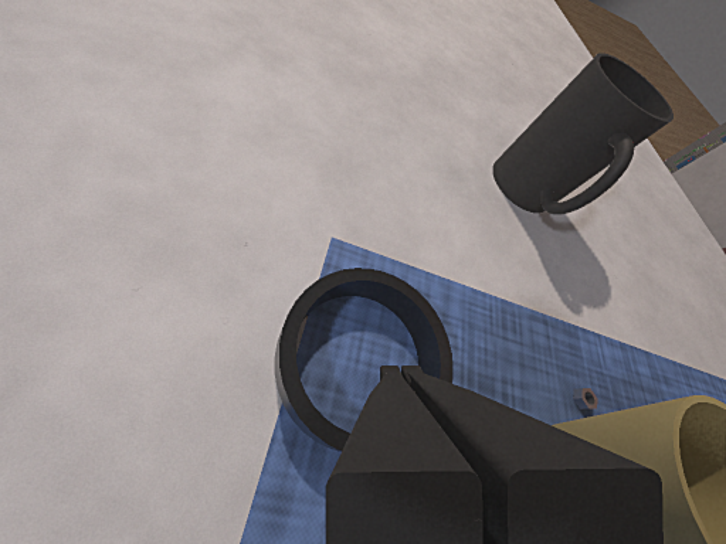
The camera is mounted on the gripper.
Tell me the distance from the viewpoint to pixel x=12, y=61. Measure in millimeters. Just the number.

180

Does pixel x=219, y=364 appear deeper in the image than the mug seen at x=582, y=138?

Nope

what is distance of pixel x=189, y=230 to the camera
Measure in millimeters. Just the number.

172

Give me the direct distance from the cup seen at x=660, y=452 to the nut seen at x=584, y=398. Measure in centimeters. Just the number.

8.8

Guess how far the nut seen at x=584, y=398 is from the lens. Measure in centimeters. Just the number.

20.4

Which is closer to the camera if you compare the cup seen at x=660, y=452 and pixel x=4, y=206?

cup seen at x=660, y=452

